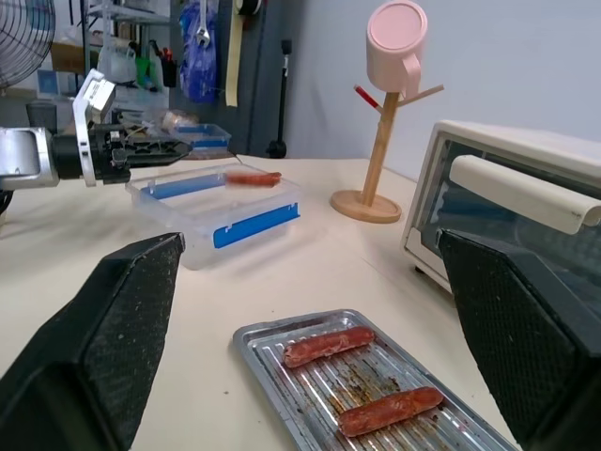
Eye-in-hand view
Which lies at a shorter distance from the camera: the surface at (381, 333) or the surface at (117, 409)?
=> the surface at (117, 409)
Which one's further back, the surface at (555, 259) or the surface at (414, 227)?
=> the surface at (414, 227)
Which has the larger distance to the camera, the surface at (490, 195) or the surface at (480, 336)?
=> the surface at (490, 195)
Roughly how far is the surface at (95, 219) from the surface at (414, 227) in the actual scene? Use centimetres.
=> 41.5 centimetres
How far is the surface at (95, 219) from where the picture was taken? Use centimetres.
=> 48.6 centimetres
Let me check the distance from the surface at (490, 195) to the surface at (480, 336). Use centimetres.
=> 27.8 centimetres
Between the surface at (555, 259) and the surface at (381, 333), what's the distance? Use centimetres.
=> 16.5 centimetres
